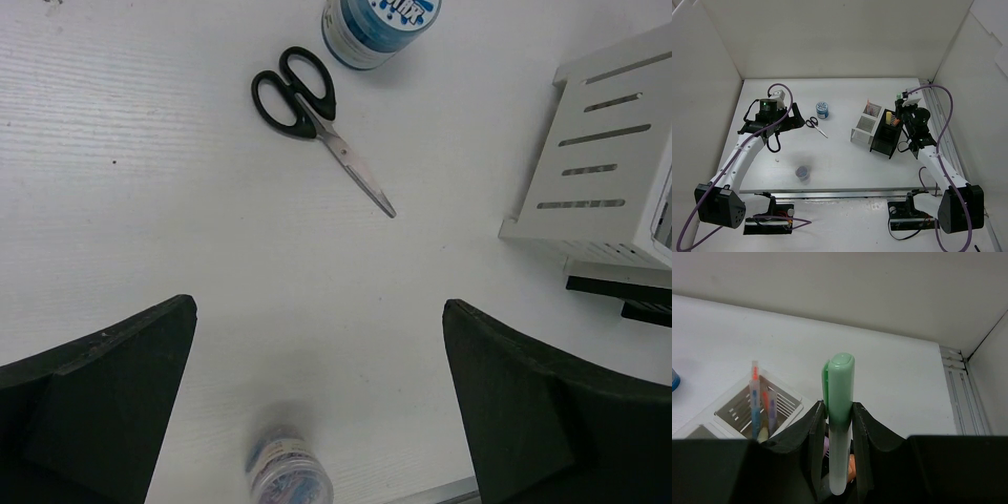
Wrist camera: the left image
How far should I advance the hand so its fingertips are level with the tin @ (376, 19)? Report lengths in meters. Digits only.
0.211

How far is the jar @ (286, 475) from my fingertips? Report lengths in meters. Digits only.
0.198

Could you tell me how far to the left or right the tin @ (376, 19) is from the fingers? Report lengths in meters.
right: 0.034

With 0.5m more along my pointing direction, would I still be short of the scissors @ (315, 115)?
no

